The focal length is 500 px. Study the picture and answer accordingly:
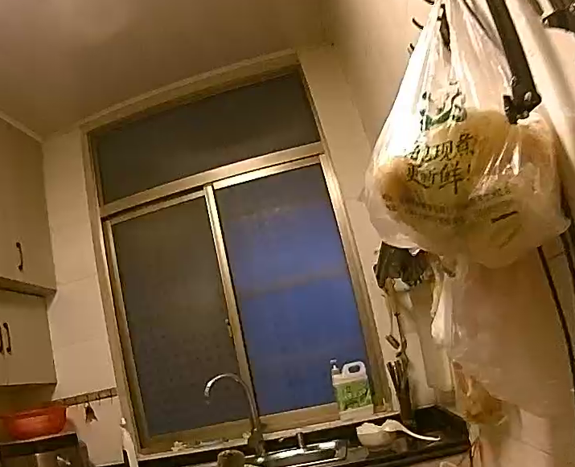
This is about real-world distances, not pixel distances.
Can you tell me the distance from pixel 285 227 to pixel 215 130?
2.023 ft

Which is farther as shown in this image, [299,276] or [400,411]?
[299,276]

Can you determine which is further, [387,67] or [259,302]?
[259,302]

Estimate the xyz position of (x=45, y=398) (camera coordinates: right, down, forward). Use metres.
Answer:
(-1.143, 0.738, 2.039)

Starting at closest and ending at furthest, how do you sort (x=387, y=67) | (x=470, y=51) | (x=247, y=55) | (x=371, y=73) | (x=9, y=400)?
1. (x=470, y=51)
2. (x=387, y=67)
3. (x=371, y=73)
4. (x=9, y=400)
5. (x=247, y=55)

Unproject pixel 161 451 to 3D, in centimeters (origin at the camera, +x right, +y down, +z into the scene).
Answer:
(-55.3, 94.9, 197.4)

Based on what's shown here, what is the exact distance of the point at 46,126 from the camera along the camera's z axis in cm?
237.2

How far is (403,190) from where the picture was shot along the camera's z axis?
0.58 m

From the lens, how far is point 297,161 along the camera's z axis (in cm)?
227.8

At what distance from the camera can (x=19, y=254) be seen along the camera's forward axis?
196.3 cm

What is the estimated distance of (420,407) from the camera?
1753 mm

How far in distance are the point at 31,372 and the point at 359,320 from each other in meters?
1.45

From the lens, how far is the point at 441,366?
1516mm

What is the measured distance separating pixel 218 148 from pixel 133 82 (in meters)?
0.54

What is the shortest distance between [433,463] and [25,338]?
1.74 meters

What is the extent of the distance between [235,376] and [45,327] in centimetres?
94.5

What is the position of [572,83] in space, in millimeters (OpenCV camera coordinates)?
(302, -180, 452)

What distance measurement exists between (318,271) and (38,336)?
1.31 metres

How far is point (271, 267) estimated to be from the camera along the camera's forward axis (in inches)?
85.56

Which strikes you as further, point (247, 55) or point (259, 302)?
point (247, 55)

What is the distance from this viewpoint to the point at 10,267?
1.85m

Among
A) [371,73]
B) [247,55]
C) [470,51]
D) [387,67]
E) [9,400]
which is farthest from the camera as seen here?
[247,55]

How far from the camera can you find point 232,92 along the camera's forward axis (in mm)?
2441
